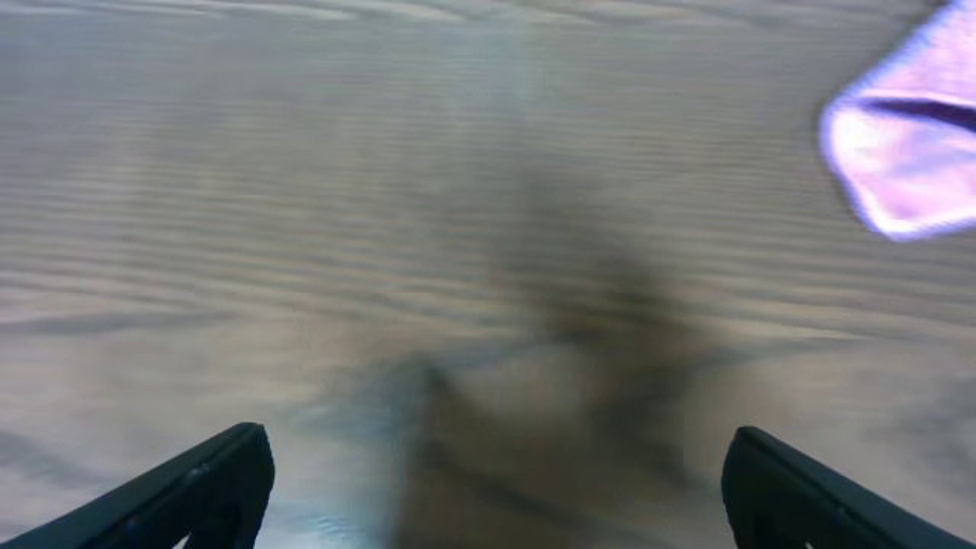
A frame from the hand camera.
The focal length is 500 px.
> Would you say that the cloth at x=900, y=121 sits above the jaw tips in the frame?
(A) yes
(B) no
(A) yes
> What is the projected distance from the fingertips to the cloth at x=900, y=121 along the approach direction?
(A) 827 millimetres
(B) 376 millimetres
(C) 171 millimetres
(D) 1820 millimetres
(C) 171 millimetres
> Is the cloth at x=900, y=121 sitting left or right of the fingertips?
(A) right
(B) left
(A) right
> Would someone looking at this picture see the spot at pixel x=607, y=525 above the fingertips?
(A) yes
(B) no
(B) no
